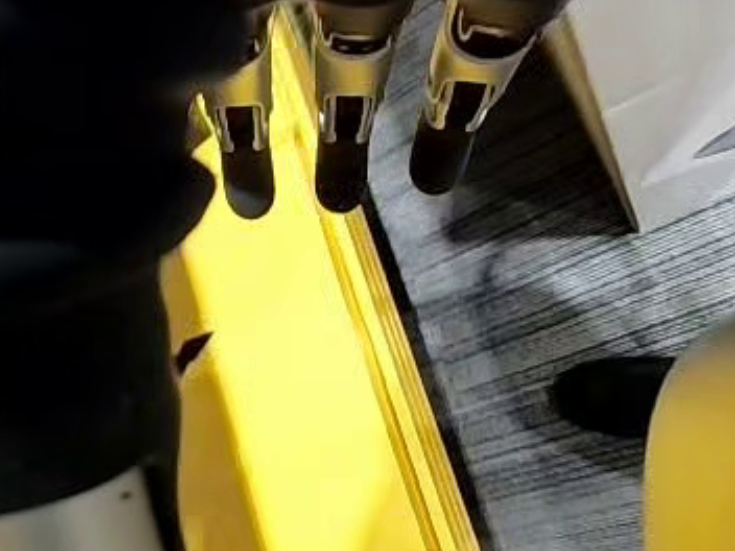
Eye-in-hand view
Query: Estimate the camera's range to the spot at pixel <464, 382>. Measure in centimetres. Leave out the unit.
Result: 62.7
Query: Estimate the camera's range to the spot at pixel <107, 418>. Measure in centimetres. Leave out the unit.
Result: 5.7
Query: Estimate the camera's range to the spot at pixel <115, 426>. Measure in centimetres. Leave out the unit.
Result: 5.8
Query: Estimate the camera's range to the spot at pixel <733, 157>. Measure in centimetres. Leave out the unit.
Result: 45.0
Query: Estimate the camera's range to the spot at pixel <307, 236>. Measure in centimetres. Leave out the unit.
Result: 45.1
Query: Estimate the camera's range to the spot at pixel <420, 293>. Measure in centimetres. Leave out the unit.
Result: 64.6
